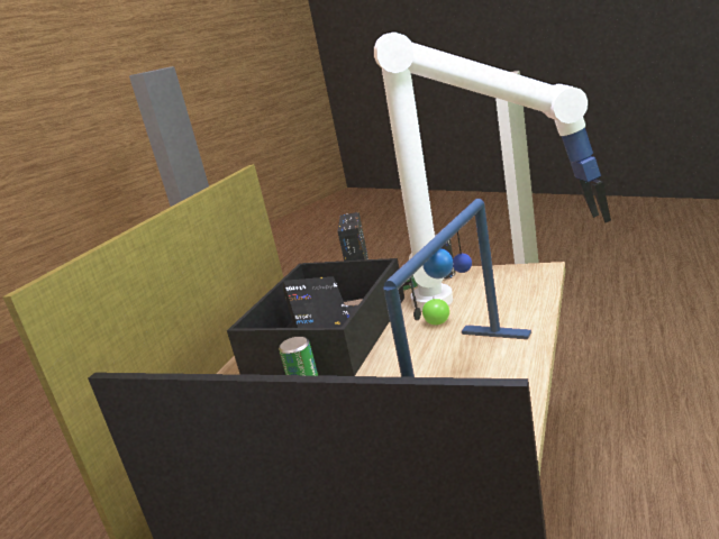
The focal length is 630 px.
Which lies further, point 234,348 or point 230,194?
point 230,194

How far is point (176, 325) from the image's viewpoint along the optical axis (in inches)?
63.14

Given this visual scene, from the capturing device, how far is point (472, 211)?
1284mm

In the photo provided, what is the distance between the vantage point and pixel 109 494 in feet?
4.505

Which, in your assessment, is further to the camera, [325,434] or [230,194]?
[230,194]

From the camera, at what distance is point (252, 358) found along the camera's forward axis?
1.488 m

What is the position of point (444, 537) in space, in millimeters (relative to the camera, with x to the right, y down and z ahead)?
(143, 452, 1060)

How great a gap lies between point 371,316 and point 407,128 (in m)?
0.453

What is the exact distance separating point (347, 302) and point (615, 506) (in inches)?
37.01

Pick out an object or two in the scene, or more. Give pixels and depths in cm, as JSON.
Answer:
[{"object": "book", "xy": [315, 302], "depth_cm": 158.1}, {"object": "ball", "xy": [438, 265], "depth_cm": 114.4}]

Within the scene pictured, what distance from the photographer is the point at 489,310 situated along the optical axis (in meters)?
1.426

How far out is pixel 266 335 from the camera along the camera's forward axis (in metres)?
1.443

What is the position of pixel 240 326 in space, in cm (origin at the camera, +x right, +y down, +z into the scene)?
(-28.4, 13.6, 151.8)

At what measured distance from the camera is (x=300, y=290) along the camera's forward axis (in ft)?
5.285

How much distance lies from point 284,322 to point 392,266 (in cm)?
33.0

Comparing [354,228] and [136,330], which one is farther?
[354,228]

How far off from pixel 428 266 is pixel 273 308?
626 millimetres

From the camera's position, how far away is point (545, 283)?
1653 millimetres
